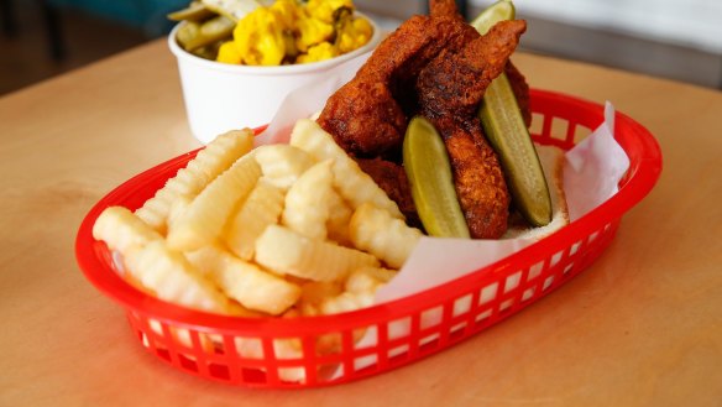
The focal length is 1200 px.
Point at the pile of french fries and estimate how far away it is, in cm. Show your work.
Position in the image: (263, 230)
Endpoints: (95, 235), (417, 230)
Size in pixels = sqrt((417 - 95)**2 + (235 - 230)**2) = 322 px
Real size ~ 13.1 cm
Distance from the camera = focal length * real size / size in pixels = 1200 * 13.1 / 322 = 48.8 cm
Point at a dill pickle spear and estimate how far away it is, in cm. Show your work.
Position in the image: (432, 181)
Endpoints: (413, 118), (449, 236)
Size in pixels = sqrt((449 - 413)**2 + (236 - 118)**2) = 123 px
Real size ~ 5.7 cm
Distance from the camera = focal length * real size / size in pixels = 1200 * 5.7 / 123 = 55.6 cm
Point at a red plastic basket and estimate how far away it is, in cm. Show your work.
Position in the image: (387, 318)
Endpoints: (145, 343), (649, 189)
Size in pixels = sqrt((649 - 145)**2 + (343 - 189)**2) = 527 px
Real size ~ 21.6 cm
Distance from the camera = focal length * real size / size in pixels = 1200 * 21.6 / 527 = 49.2 cm
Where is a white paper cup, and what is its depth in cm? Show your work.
Position in the image: (242, 88)
Endpoints: (186, 100), (378, 41)
Size in pixels = sqrt((378 - 186)**2 + (100 - 41)**2) = 201 px
Real size ~ 11.4 cm
Distance from the camera = focal length * real size / size in pixels = 1200 * 11.4 / 201 = 68.1 cm
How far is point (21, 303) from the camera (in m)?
0.55
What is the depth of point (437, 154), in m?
0.56
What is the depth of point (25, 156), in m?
0.70
